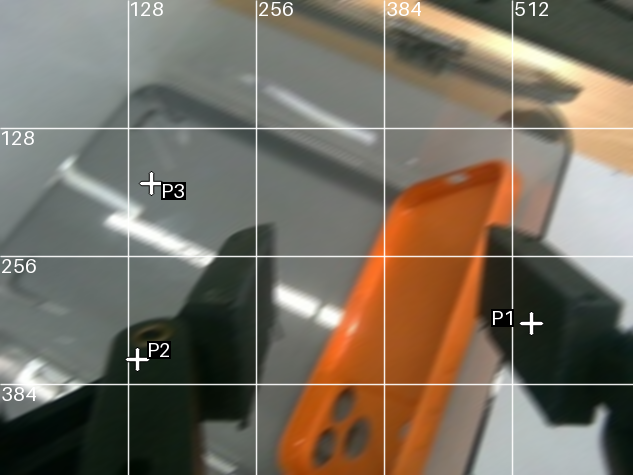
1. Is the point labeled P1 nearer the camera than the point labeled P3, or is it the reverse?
the point labeled P1
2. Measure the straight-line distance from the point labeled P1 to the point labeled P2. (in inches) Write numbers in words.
three inches
